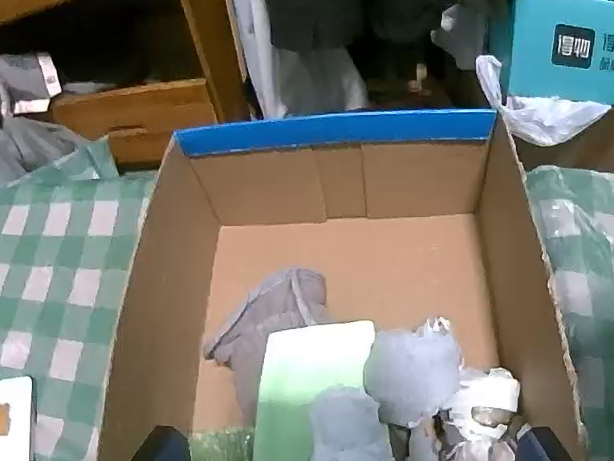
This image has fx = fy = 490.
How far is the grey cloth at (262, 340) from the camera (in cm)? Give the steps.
Real size ≈ 8.8 cm
Edges: (232, 379), (317, 272)
Apparent size = √((317 − 232)² + (379 − 272)²) = 137 px
Distance from the camera = focal length × real size / apparent size = 490 × 8.8 / 137 = 31.5 cm
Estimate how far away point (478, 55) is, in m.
0.590
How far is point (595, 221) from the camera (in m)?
0.367
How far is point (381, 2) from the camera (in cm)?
52.4
